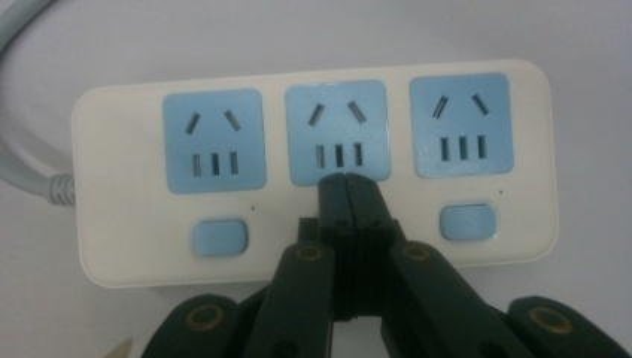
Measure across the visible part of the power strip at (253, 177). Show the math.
Actual size ≈ 16.2 cm
Opposite edges: (77, 190), (551, 157)
Apparent size = √((551 - 77)² + (190 - 157)²) = 475 px
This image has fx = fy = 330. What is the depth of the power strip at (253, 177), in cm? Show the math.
Depth = focal length × actual size / apparent size = 330 × 16.2 / 475 = 11.3 cm
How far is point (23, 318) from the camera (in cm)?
14.0
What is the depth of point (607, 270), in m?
0.140
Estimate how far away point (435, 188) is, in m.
0.109
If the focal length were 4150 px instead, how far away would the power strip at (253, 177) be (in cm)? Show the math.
Depth = focal length × actual size / apparent size = 4150 × 16.2 / 475 = 141.5 cm
